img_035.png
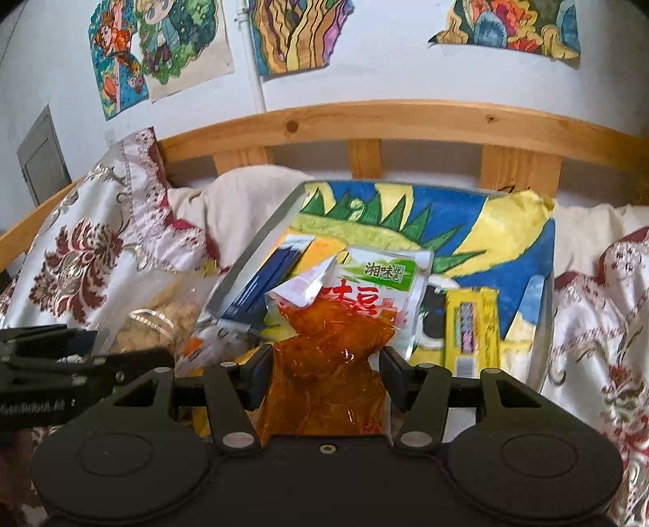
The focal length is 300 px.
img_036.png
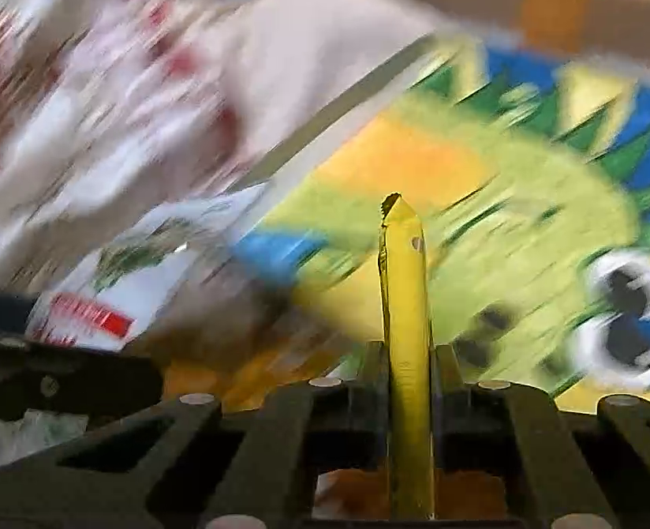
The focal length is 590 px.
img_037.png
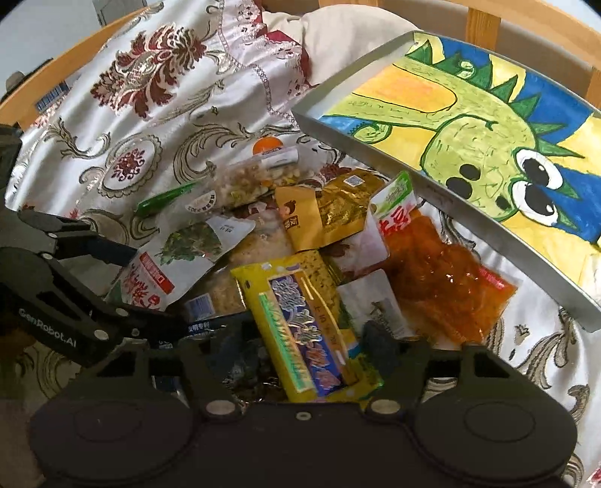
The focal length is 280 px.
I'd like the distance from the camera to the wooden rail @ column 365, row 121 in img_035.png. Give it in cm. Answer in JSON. {"value_cm": 37.0}
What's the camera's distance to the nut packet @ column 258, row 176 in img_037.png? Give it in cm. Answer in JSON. {"value_cm": 22.4}
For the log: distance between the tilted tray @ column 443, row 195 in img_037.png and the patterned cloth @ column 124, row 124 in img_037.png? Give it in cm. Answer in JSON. {"value_cm": 37.8}
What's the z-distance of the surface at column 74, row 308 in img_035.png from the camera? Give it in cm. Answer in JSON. {"value_cm": 31.9}
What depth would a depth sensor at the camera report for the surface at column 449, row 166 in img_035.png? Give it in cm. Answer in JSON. {"value_cm": 37.4}
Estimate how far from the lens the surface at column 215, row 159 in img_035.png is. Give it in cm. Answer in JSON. {"value_cm": 49.9}
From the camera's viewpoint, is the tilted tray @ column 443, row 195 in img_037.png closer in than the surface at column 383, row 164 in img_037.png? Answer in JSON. {"value": true}
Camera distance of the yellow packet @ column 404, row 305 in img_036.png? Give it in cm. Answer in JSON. {"value_cm": 13.8}
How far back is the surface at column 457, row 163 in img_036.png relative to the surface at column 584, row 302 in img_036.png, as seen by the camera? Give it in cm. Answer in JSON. {"value_cm": 9.9}
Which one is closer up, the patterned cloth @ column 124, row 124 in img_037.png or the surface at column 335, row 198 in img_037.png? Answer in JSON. {"value": "surface at column 335, row 198 in img_037.png"}
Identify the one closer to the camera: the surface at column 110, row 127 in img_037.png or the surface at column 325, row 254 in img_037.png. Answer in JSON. {"value": "surface at column 325, row 254 in img_037.png"}
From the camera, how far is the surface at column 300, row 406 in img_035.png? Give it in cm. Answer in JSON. {"value_cm": 11.9}
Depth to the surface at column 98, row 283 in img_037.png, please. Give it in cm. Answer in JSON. {"value_cm": 21.3}
